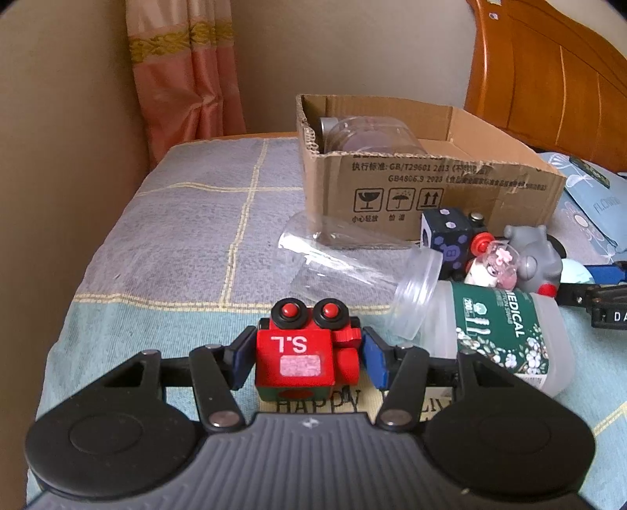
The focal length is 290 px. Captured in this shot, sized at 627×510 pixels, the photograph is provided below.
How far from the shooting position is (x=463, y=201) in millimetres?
199

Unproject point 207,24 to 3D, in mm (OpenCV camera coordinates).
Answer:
(-201, -467, 404)

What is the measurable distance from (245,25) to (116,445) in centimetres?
94.9

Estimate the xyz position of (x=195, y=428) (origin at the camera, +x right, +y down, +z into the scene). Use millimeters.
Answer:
(-26, 37, 54)

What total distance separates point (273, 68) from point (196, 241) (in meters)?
0.761

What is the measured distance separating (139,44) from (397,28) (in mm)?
706

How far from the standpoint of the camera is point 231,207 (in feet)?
0.849

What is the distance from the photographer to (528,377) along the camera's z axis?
0.336 feet

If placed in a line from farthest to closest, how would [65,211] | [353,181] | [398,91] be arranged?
1. [398,91]
2. [65,211]
3. [353,181]

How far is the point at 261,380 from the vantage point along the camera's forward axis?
0.115 m

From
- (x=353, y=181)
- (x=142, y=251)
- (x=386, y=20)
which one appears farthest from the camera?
(x=386, y=20)

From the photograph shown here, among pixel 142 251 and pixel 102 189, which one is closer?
pixel 142 251

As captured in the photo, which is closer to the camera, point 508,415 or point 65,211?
point 508,415

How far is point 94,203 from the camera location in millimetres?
426

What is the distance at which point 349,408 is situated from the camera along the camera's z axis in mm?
133

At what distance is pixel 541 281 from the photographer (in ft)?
0.498

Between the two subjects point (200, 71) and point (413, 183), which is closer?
point (413, 183)

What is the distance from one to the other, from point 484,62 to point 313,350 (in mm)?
879

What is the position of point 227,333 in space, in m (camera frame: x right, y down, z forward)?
(-0.049, 0.042, 0.166)

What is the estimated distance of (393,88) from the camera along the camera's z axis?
779 millimetres

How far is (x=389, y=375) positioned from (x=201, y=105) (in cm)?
62.7

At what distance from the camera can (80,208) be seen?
0.385m

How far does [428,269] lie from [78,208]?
529 mm
